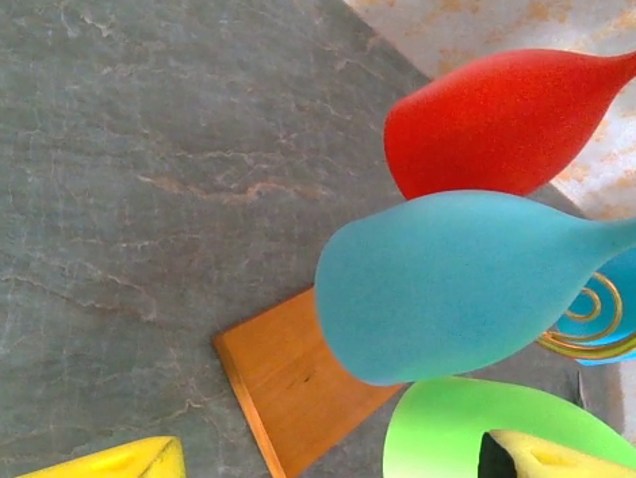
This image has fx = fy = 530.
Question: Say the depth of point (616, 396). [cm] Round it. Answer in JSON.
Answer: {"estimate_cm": 80}

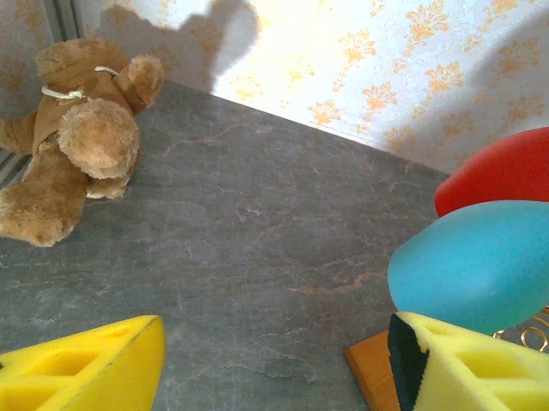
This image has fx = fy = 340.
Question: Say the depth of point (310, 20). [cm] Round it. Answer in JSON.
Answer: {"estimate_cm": 47}

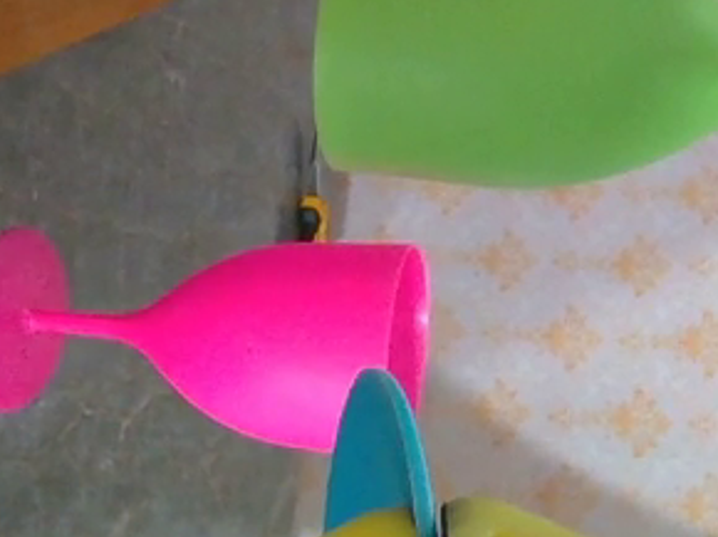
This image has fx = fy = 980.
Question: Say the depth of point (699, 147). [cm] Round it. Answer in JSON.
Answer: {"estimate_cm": 91}

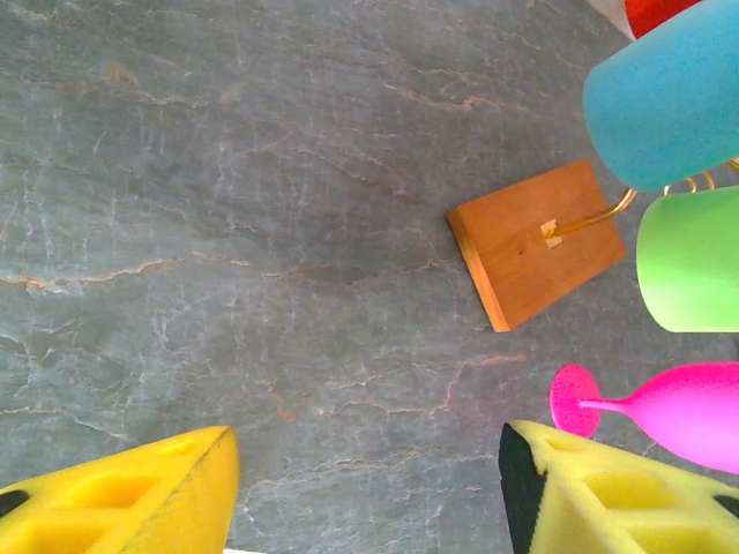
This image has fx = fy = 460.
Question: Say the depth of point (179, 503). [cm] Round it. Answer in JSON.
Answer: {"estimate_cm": 7}

